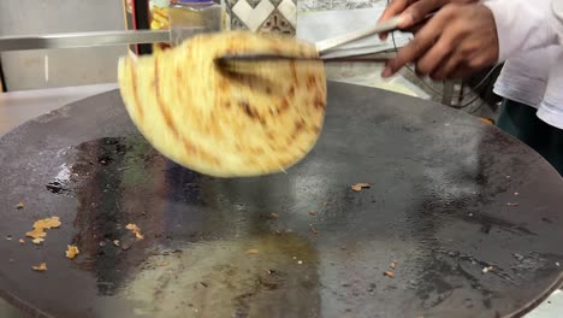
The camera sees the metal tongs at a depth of 857 mm.
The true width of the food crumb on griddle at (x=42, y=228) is 16 mm.
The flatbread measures 198 mm across.
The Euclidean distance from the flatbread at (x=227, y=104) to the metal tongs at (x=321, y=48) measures 105 mm.
